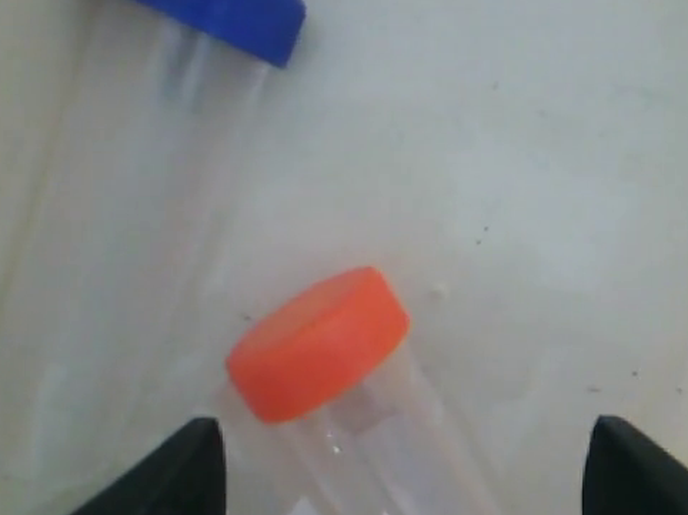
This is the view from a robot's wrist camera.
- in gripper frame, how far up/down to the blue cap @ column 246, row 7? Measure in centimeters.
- Move 7.3 centimeters up.
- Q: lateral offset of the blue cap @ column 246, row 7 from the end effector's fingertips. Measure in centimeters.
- 2.6 centimeters left, roughly.
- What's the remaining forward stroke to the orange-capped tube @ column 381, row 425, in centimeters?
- Approximately 2.3 centimeters.
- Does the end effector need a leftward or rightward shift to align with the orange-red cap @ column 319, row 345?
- Left!
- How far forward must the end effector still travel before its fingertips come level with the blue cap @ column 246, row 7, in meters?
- 0.024 meters in the pointing direction.
